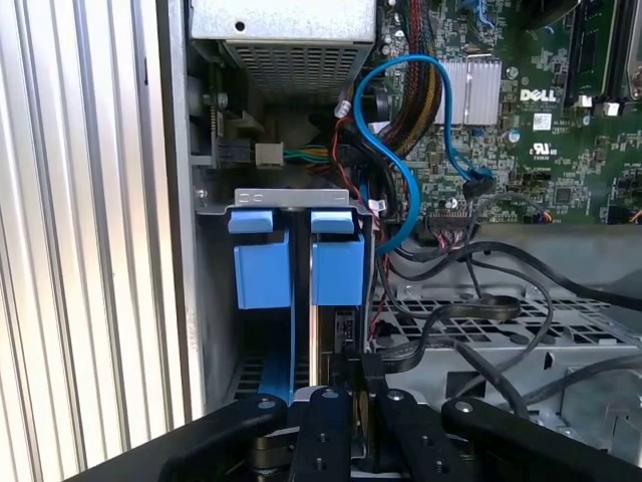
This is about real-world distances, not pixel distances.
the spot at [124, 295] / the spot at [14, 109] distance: 157 mm.
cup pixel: No cup in view.
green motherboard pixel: [562, 131]
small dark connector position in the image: [346, 345]
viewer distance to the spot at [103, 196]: 302 mm.
